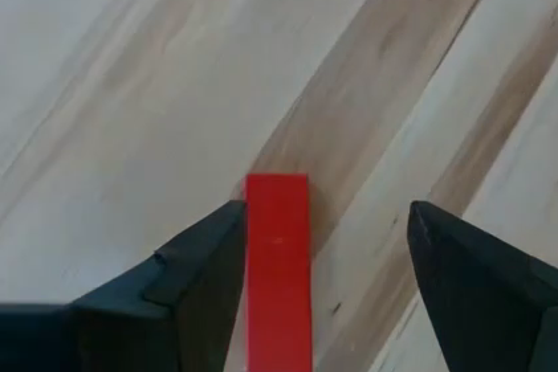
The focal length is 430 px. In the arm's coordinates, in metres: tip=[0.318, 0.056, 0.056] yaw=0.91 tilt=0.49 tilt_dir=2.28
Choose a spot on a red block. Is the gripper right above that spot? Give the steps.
Red block: at (276, 270)
Where the gripper would land: (307, 217)
Offset right in the image ≈ -0.012 m
Offset up in the image ≈ -0.019 m
Image right, in the arm's axes = (cos(yaw), sin(yaw)) = (cos(0.91), sin(0.91)) = (0.614, 0.790)
Image up, in the arm's axes = (-sin(yaw), cos(yaw)) = (-0.790, 0.614)
Move = offset right * image right + offset up * image up = -0.012 * (0.614, 0.790) + (-0.019) * (-0.790, 0.614) = (0.008, -0.021) m
New position = tip + move = (0.318, 0.056) + (0.008, -0.021) = (0.326, 0.035) m
Distance to move = sqrt(0.008^2 + (-0.021)^2) = 0.022 m
Lined up (within 0.02 m)? 0.022 >= 0.02, so no
